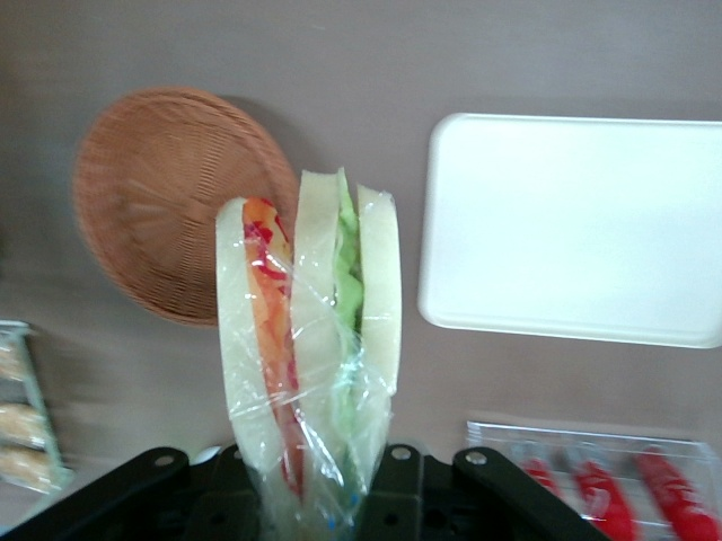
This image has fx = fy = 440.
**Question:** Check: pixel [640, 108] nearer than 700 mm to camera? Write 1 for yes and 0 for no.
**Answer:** 1

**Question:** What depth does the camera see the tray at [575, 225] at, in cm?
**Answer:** Roughly 51.8 cm.

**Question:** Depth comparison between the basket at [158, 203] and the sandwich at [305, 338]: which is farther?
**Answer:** I'd go with the basket.

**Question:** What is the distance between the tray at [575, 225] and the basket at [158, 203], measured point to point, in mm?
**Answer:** roughly 524 mm

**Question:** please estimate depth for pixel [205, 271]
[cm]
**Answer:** 59.3 cm or so.

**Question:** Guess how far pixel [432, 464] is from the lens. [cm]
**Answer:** Close to 11.3 cm.

